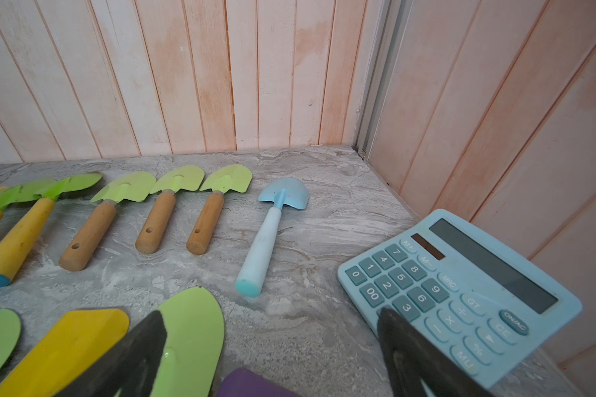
Measured against the claw, the shovel at column 286, row 191 lies right.
The axial distance from the jaws to the shovel at column 286, row 191 is 21.8 centimetres.
